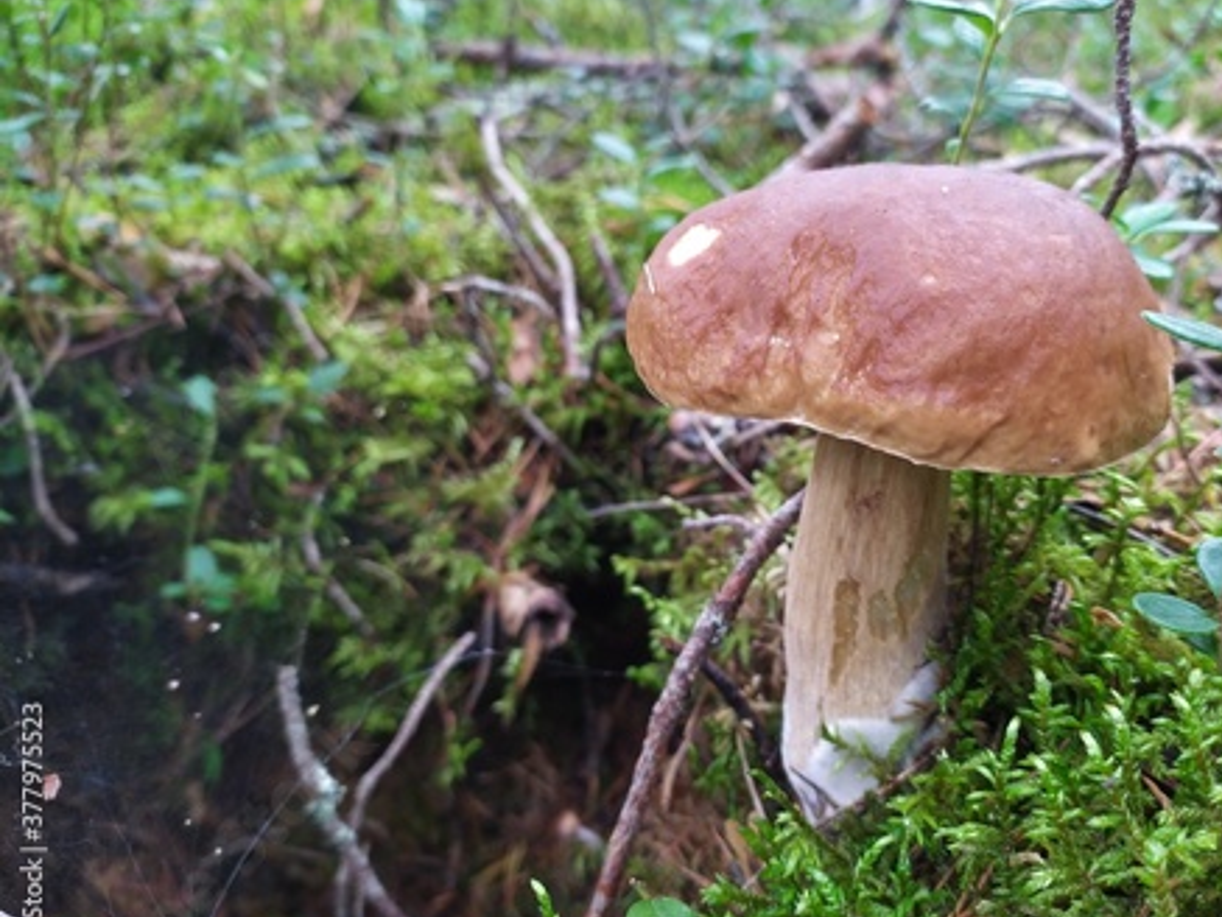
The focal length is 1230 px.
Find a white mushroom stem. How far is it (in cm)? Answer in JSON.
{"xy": [862, 619], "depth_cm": 26.4}
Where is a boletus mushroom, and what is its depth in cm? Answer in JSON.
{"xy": [896, 401], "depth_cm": 21.1}
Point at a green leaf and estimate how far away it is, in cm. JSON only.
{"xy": [1212, 336], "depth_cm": 20.7}
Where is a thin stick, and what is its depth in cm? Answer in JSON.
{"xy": [675, 717], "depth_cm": 26.1}
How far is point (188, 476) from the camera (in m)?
0.368
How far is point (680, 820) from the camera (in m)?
0.324
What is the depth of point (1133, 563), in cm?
27.2
